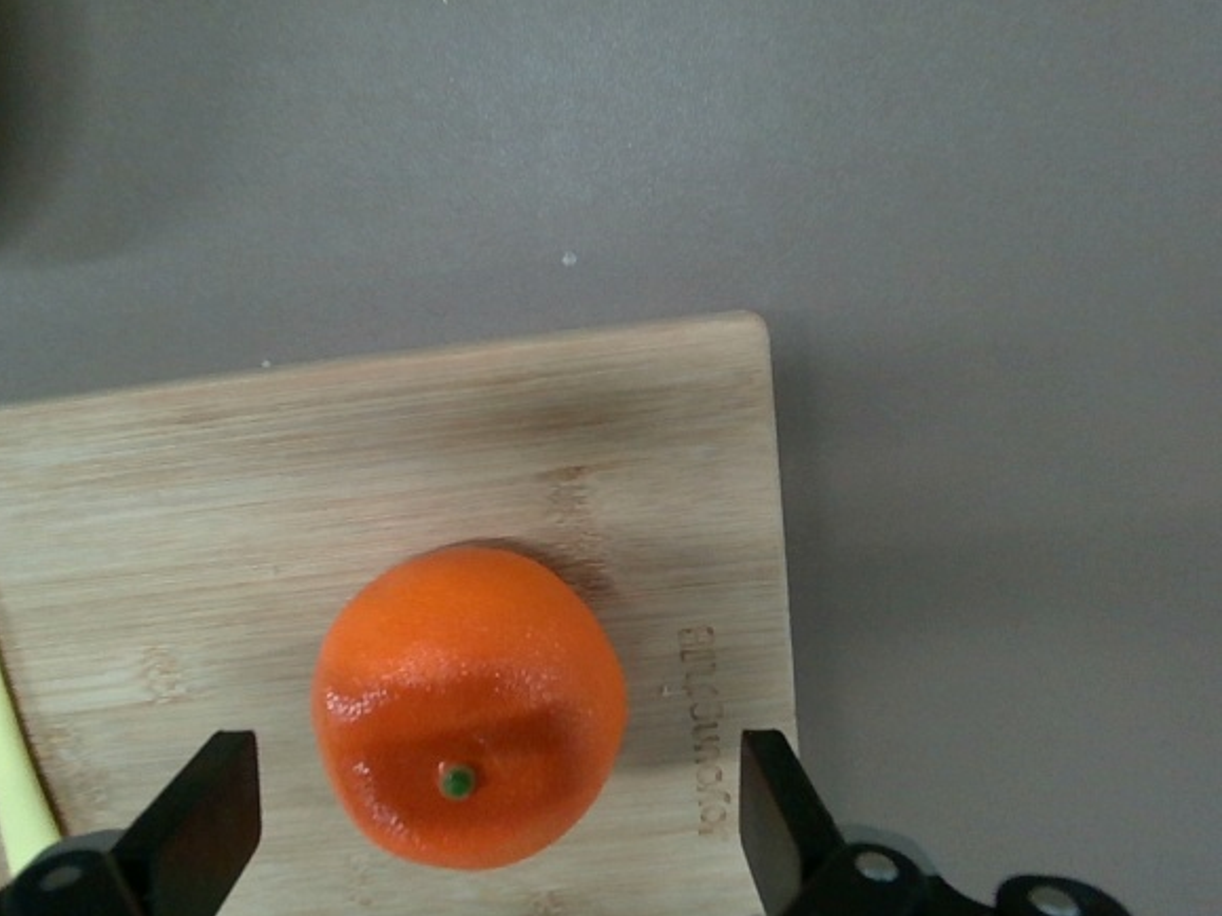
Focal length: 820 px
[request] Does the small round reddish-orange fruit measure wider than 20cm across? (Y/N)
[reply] N.
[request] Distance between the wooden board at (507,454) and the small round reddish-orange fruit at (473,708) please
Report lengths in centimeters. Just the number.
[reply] 7.0
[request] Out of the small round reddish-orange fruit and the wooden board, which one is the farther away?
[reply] wooden board
